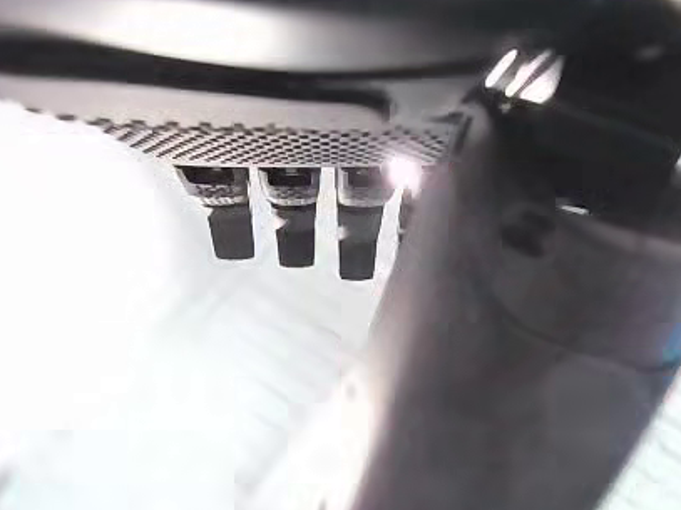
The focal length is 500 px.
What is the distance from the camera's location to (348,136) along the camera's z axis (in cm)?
7.3

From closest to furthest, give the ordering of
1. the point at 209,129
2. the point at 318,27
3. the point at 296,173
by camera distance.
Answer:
the point at 318,27 → the point at 209,129 → the point at 296,173

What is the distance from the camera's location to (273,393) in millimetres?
1620

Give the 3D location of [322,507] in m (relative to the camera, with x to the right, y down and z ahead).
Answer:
(-0.003, 0.040, 0.077)

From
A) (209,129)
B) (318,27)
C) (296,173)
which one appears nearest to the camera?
(318,27)

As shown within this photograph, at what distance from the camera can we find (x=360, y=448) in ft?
0.215

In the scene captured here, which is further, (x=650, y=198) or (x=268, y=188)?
(x=268, y=188)

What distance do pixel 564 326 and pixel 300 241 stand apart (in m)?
0.149

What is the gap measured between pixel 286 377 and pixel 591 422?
5.381 ft

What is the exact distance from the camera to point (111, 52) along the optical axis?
51mm

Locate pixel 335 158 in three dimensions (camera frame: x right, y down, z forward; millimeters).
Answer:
(-1, -16, 90)

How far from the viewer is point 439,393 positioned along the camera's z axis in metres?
0.057

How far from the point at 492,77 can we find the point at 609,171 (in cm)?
1.4

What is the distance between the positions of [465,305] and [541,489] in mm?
26

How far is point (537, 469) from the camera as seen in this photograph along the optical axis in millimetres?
58

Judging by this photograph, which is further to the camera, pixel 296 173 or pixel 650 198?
pixel 296 173

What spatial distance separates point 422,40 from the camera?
49 mm

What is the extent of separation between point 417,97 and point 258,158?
0.048 m

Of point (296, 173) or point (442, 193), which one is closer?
point (442, 193)

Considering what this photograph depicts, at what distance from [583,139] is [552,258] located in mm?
11

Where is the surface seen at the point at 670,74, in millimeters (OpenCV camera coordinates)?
(30, -16, 49)

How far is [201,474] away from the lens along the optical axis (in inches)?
61.17

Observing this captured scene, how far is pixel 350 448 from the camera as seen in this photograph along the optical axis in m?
0.068
